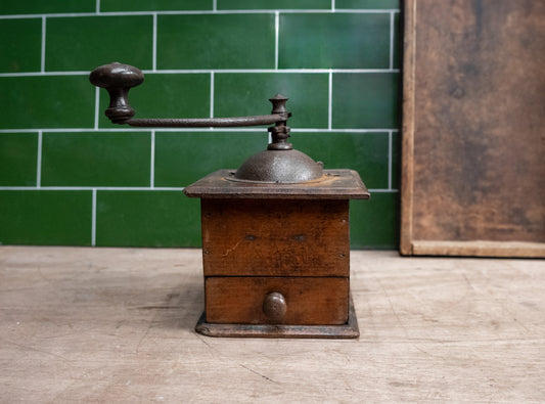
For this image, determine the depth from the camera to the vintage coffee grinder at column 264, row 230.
529 mm
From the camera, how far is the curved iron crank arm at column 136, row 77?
509 mm
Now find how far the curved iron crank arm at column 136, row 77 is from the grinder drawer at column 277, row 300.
174 mm
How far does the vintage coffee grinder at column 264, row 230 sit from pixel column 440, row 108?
301 mm
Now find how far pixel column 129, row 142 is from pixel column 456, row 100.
326 mm
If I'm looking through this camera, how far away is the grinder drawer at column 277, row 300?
525 mm
